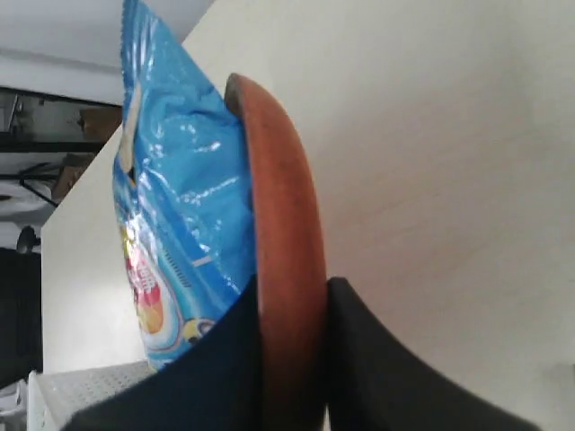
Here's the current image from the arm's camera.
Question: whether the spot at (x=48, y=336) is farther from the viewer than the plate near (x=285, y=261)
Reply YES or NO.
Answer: YES

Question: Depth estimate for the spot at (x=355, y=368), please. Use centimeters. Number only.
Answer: 7.3

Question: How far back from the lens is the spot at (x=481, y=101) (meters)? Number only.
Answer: 0.153

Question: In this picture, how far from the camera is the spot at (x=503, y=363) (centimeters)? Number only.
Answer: 14.4

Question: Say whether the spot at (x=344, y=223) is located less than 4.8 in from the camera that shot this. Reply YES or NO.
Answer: NO

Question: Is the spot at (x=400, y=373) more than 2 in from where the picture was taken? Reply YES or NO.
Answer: YES

